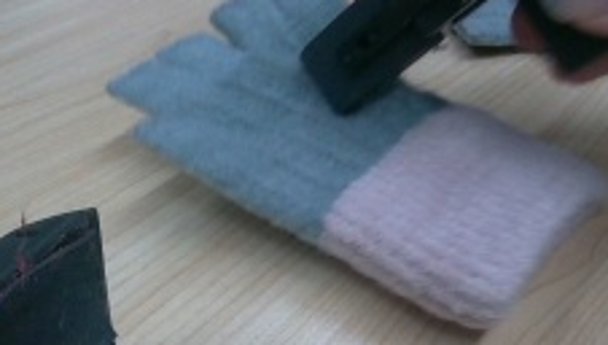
- point (464, 195) distance from lens (cm): 16.2
- depth at point (356, 300) (cm): 15.9
- which farther point (509, 184) vs point (240, 214): point (240, 214)
- nearer of point (523, 22) and point (17, 66): point (523, 22)
